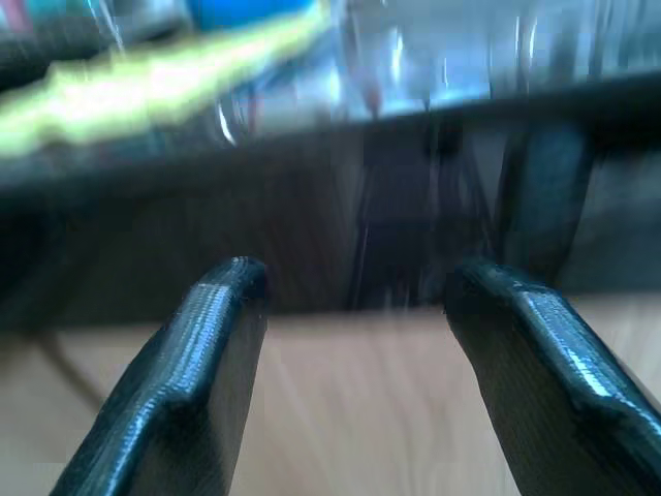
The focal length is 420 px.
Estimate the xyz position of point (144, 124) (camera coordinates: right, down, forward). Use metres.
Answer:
(-0.083, -0.054, 0.185)

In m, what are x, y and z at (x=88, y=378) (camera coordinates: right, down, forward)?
(-0.180, 0.099, 0.309)

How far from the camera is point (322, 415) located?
0.295 meters

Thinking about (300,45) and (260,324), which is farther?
(300,45)

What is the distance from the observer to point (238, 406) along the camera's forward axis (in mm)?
74

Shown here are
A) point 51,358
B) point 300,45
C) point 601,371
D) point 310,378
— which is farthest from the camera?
point 300,45

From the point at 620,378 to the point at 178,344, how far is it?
6.4cm

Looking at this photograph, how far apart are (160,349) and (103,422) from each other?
1.2 cm

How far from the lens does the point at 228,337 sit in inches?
2.65

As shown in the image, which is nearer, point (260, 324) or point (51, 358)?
point (260, 324)

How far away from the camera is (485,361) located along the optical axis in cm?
8.3

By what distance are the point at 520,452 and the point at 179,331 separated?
0.060m

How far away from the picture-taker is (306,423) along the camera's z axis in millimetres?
305

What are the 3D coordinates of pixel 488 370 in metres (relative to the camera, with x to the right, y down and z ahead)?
(0.031, 0.025, 0.083)

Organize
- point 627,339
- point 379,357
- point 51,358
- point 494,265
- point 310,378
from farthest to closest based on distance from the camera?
point 51,358 > point 310,378 > point 379,357 > point 627,339 > point 494,265

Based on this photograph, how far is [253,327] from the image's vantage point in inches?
3.41

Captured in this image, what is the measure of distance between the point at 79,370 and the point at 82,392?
32 millimetres

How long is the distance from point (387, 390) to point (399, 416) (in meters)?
0.032

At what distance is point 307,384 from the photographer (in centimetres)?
27.1

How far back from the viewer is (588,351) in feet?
0.197

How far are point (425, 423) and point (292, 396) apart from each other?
91mm

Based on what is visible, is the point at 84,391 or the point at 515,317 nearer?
the point at 515,317

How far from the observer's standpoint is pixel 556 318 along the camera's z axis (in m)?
0.065
